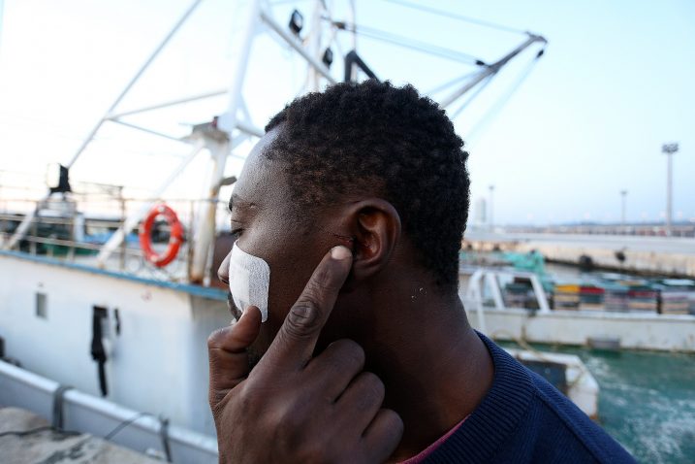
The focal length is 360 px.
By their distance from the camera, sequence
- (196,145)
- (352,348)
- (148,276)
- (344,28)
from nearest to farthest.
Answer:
(352,348) → (148,276) → (196,145) → (344,28)

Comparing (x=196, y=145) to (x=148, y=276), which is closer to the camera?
(x=148, y=276)

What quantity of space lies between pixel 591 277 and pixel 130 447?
3398 cm

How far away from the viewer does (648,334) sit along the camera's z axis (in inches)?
468

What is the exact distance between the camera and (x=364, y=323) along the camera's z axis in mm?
938

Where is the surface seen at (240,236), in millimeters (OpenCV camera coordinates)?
(-318, 13, 1087)

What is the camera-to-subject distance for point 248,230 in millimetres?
1036

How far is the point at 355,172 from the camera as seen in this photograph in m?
0.94

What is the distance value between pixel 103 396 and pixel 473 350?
700 centimetres

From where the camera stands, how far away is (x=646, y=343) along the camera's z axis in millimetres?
11859

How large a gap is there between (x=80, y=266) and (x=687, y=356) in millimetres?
16479

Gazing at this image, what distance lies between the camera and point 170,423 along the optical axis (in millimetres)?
5090

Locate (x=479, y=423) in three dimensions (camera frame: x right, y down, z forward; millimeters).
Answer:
(343, 498, 949)

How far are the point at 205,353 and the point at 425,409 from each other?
487 cm

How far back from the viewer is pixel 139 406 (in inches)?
223

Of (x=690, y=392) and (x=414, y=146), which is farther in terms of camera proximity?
(x=690, y=392)

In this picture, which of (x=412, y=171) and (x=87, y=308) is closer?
(x=412, y=171)

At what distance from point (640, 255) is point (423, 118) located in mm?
41186

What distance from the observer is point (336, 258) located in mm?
829

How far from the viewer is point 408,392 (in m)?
0.98

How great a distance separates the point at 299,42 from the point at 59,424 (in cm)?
776

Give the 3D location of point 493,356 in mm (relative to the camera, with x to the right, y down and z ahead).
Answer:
(458, 390, 1143)

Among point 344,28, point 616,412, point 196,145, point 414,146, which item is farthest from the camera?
point 344,28
